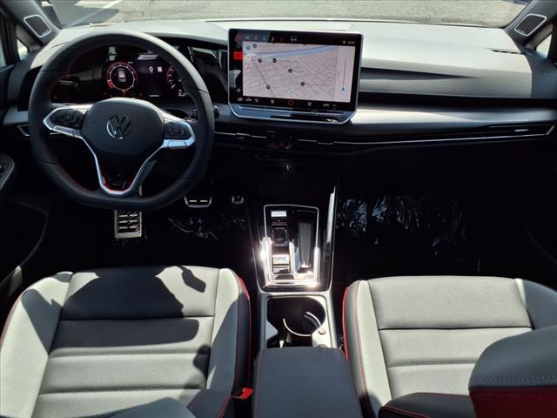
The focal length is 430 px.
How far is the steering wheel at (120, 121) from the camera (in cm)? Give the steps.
Endpoints: (27, 120), (214, 120)
Real size: about 38.5 cm
Size in the image = 214 - 27 = 187 px
Distance = focal length * real size / size in the image = 430 * 38.5 / 187 = 88.5 cm
